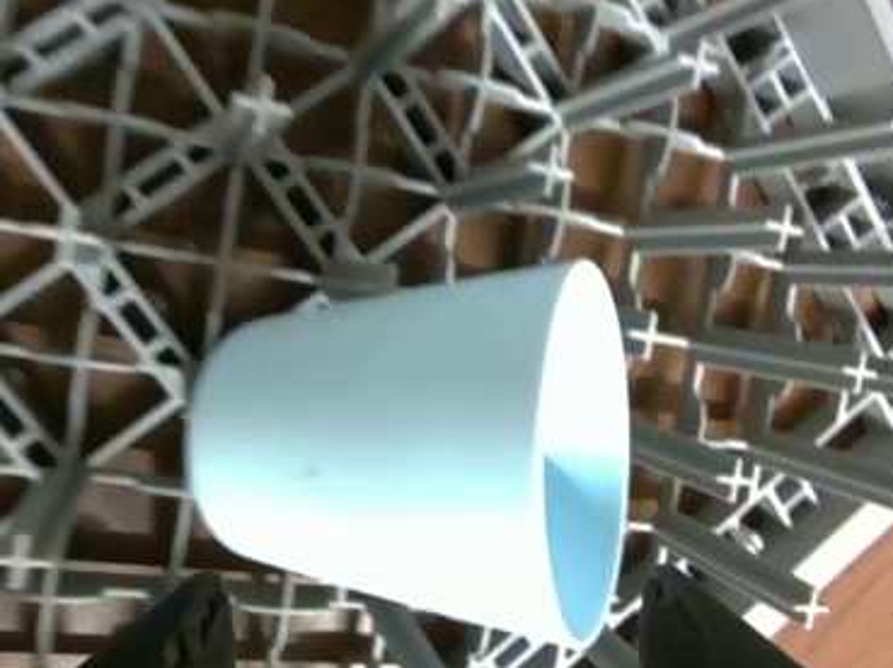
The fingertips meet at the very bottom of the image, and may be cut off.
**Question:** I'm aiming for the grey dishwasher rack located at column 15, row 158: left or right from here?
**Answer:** Hmm, left.

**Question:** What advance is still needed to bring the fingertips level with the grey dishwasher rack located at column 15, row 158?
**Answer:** The grey dishwasher rack located at column 15, row 158 is 16.9 cm ahead.

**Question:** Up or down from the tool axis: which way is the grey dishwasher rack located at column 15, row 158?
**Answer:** For pointing at the grey dishwasher rack located at column 15, row 158, the required vertical shift in the end effector's frame is up.

